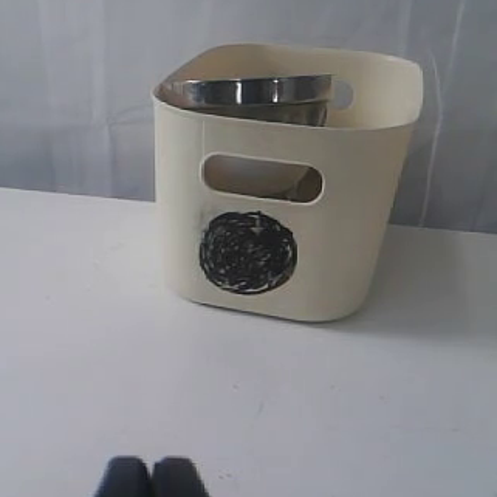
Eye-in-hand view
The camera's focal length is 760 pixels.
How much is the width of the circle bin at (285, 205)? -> Approximately 157 millimetres.
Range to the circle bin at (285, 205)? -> Maybe 485 millimetres.
